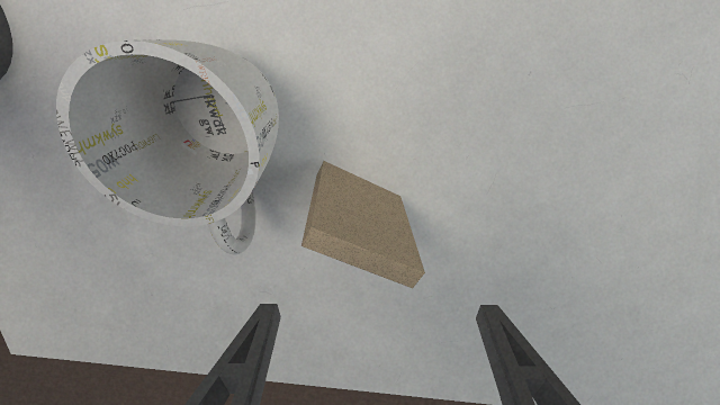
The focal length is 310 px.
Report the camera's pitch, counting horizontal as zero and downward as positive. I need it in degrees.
61 degrees
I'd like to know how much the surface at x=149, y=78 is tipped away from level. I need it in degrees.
84 degrees
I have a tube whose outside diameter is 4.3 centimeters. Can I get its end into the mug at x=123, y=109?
yes
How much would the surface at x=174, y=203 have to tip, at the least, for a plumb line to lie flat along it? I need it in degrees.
1 degree
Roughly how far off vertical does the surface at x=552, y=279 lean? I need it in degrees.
90 degrees
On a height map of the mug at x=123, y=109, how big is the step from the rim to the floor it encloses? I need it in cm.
7.9 centimeters
